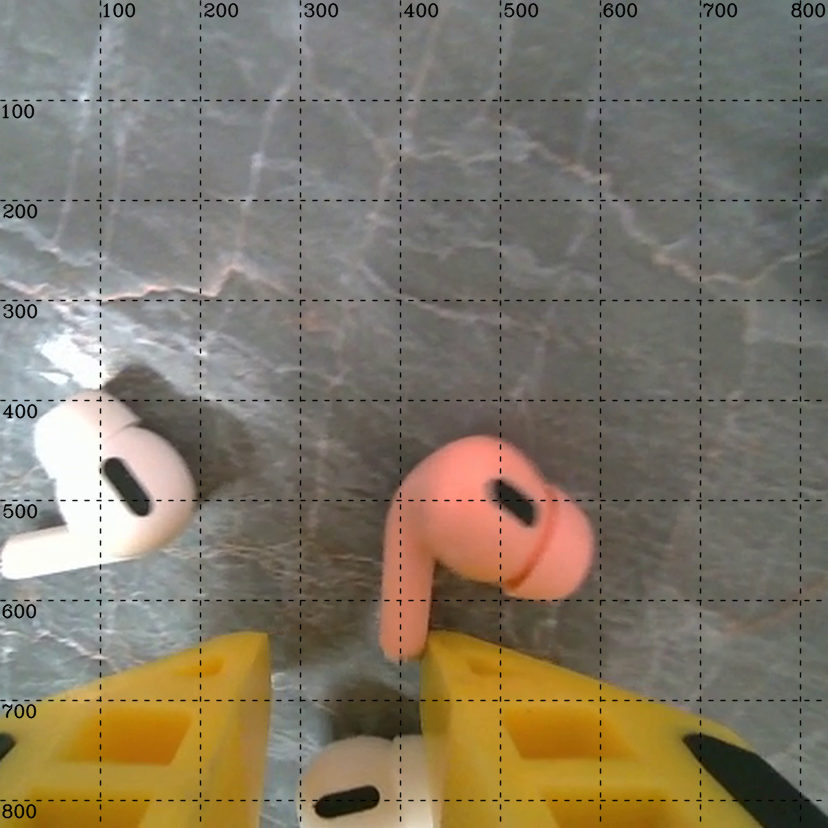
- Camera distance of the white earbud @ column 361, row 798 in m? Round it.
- Approx. 0.09 meters.
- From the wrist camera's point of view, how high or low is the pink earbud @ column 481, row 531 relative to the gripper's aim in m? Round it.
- Up by 0.03 meters.
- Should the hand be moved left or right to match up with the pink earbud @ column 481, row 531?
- Right.
